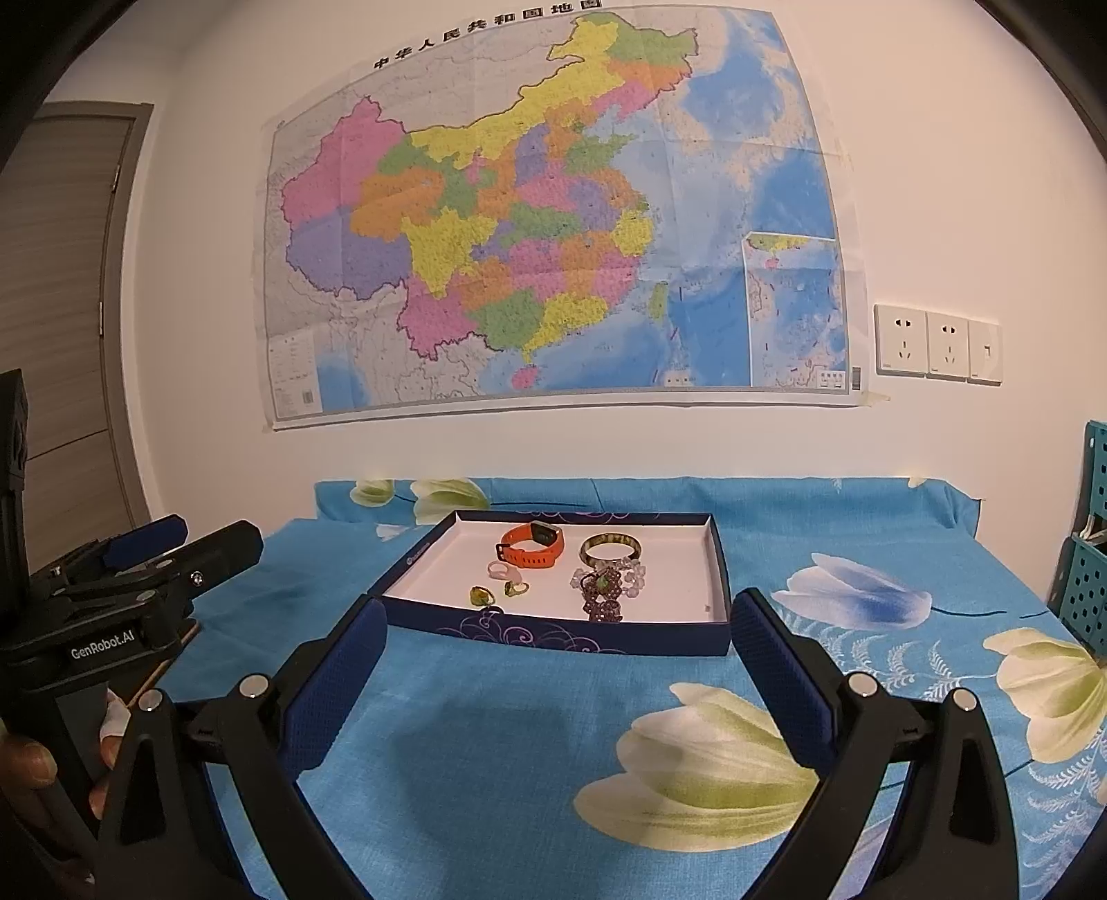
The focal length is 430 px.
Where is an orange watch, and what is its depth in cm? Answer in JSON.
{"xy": [540, 532], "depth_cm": 45.9}
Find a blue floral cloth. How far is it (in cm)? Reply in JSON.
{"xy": [451, 776], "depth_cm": 19.3}
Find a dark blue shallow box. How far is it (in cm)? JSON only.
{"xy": [682, 607], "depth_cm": 33.3}
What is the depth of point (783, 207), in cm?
37.9
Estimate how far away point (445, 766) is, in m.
0.20
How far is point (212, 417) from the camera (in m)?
0.71
